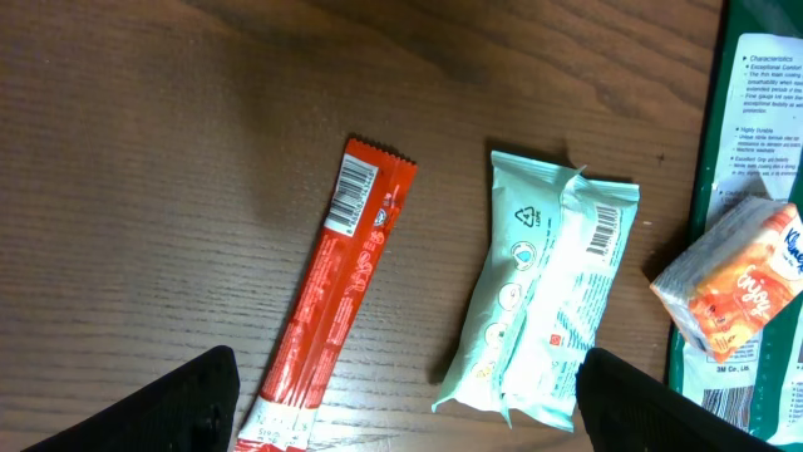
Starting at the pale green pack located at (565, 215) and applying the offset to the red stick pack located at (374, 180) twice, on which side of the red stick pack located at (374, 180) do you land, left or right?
left

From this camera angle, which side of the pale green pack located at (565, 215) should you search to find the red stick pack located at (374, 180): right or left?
left

